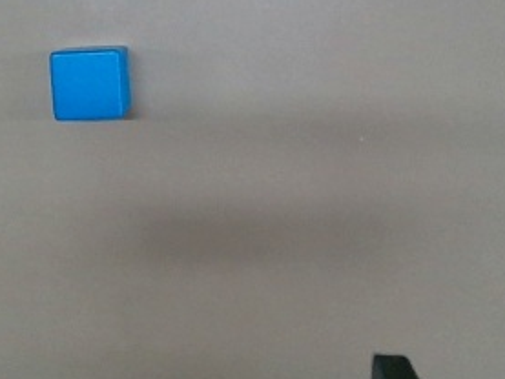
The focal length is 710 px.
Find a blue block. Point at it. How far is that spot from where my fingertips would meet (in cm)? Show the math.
Where the fingertips would meet: at (169, 369), depth ≈ 16.4 cm
Blue block: at (88, 77), depth ≈ 50.6 cm
Forward = object depth - fingertip depth = 50.6 - 16.4 = 34.2 cm
Right of the fingertips ≈ -8.1 cm
Down from the fingertips ≈ -8.5 cm
Straight-line distance = √(forward² + right² + down²) = √(34.2² + (-8.1)² + (-8.5)²) = 36.2 cm
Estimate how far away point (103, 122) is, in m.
0.556
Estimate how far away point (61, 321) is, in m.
0.583
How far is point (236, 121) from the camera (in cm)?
55.5
